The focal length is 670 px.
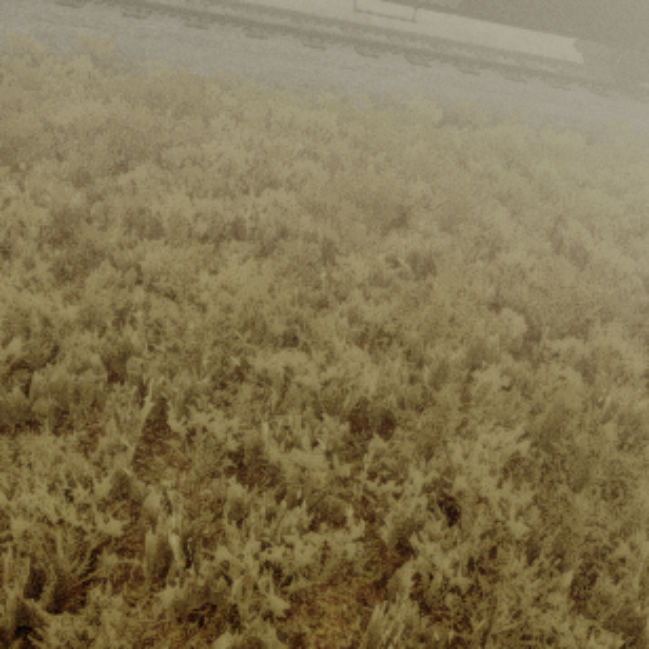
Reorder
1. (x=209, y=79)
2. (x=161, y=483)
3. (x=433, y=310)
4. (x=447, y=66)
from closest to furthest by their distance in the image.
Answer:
(x=161, y=483) < (x=433, y=310) < (x=209, y=79) < (x=447, y=66)

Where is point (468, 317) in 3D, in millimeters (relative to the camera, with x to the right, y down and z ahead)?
(1269, -80, 5746)

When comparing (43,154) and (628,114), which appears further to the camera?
(628,114)

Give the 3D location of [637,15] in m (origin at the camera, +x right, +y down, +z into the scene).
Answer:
(6.07, -6.01, 11.85)

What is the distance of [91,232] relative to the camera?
20.2 ft

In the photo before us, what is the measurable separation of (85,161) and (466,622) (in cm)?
612

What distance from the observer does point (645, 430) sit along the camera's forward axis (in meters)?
5.25

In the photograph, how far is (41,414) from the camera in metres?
4.69

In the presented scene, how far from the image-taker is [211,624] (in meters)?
3.85

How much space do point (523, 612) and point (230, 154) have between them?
573cm

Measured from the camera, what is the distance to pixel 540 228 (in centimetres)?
788

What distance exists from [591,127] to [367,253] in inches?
309

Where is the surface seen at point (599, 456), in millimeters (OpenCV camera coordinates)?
(1998, 940, 4751)

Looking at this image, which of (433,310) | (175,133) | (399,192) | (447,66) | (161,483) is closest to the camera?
(161,483)

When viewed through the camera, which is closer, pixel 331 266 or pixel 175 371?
pixel 175 371

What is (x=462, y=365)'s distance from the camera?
5666mm

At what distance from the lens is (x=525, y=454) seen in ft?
14.7

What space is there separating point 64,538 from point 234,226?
397cm

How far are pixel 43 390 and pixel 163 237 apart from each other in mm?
1998

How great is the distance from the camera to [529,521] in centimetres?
387

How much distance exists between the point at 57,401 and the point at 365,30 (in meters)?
11.5

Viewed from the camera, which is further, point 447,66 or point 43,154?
point 447,66

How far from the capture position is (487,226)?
7816 millimetres
